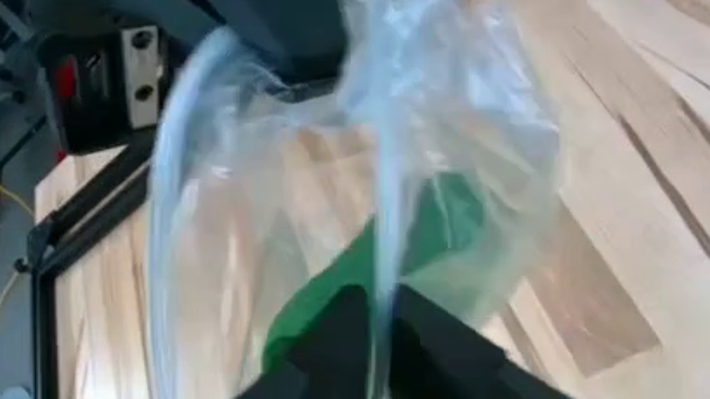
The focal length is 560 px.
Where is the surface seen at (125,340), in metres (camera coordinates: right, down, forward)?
(-0.236, 0.145, 0.556)

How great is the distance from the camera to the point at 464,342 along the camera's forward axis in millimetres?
79

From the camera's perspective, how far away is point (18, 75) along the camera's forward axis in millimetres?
3136

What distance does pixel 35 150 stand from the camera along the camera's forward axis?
9.104 ft

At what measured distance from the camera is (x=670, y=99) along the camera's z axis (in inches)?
13.81

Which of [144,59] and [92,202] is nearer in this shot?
[144,59]

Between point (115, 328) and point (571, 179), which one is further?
point (115, 328)

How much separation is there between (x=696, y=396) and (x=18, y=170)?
3195mm

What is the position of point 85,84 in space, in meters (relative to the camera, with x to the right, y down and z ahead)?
(-0.081, -0.035, 0.165)

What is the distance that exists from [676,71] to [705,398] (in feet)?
0.621

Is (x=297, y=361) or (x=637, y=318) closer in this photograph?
(x=297, y=361)

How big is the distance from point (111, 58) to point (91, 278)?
1.761ft

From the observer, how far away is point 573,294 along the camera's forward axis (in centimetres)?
34.1

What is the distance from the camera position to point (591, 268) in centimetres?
34.1

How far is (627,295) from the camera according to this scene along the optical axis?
0.325 m

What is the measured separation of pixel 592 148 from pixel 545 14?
4.53 inches

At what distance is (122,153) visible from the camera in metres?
0.647
